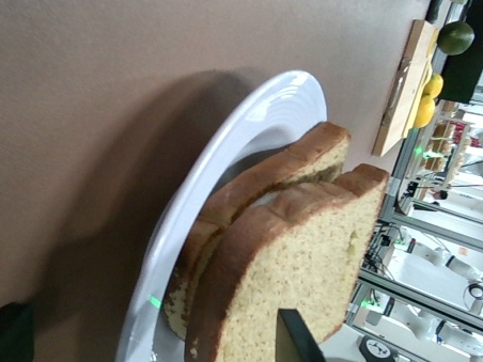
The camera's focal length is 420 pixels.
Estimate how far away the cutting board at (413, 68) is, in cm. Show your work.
Real span ≈ 24.2 cm
Edges: (387, 152), (428, 22)
Span in the image = sqrt((428 - 387)^2 + (152 - 22)^2) = 136 px
Depth = focal length * real span / span in the image = 420 * 24.2 / 136 = 74.7 cm
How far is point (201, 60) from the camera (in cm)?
19.1
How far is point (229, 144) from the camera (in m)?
0.161
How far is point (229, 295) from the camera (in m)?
0.173
